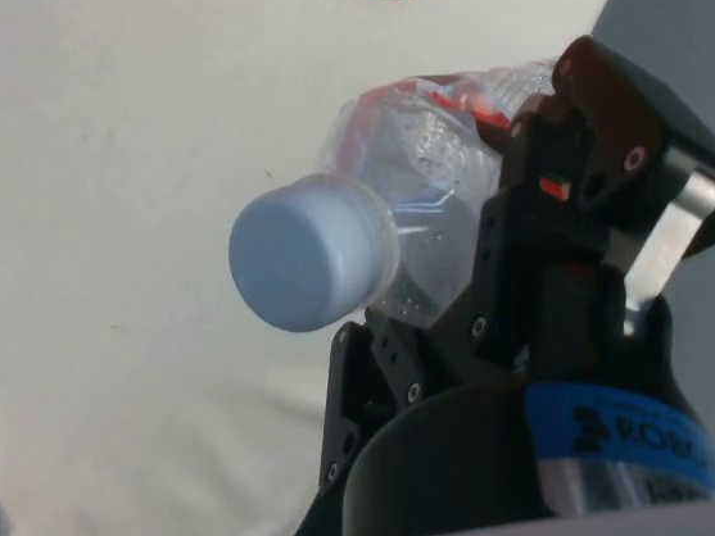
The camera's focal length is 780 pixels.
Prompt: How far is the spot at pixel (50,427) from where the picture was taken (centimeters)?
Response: 60.8

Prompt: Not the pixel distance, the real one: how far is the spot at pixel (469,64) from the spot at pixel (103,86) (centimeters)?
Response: 30.5

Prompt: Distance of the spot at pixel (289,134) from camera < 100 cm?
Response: yes

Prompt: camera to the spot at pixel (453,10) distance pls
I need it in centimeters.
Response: 60.0

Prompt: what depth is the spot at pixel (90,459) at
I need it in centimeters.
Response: 65.6

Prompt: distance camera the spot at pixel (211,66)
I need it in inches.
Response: 19.9

